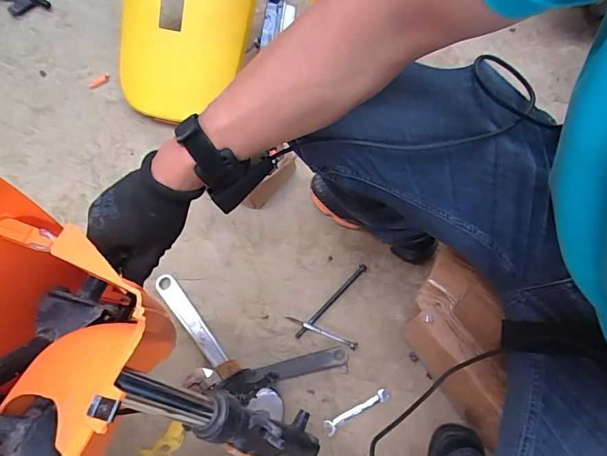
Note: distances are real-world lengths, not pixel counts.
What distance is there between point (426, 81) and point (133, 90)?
3.314 ft

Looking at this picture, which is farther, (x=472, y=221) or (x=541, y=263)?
(x=472, y=221)

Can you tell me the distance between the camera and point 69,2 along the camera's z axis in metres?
1.047

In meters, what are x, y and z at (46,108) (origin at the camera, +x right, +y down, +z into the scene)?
(-0.605, -0.280, 0.918)

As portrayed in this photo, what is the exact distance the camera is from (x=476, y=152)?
38.6 cm

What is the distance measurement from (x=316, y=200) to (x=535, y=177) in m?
0.462

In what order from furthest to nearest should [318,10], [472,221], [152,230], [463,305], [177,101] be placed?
[177,101], [463,305], [472,221], [152,230], [318,10]

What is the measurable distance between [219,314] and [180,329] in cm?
7.7

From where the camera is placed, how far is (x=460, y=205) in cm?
42.5

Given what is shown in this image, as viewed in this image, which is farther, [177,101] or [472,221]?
[177,101]

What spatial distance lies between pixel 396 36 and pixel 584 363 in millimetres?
333

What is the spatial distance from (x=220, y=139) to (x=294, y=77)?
78mm

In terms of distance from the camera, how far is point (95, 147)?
2.907ft

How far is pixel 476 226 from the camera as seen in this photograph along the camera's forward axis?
0.433 m

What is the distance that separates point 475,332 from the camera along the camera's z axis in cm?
51.6

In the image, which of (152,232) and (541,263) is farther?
(541,263)

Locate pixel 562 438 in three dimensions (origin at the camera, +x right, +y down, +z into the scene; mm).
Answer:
(218, 177, 328)

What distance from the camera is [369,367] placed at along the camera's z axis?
2.334 feet

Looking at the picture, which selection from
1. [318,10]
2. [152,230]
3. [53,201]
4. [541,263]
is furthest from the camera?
[53,201]

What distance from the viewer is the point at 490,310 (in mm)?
525

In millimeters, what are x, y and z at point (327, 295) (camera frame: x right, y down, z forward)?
(47, 130, 750)

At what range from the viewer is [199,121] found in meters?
0.332

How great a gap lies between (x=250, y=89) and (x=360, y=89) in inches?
3.58
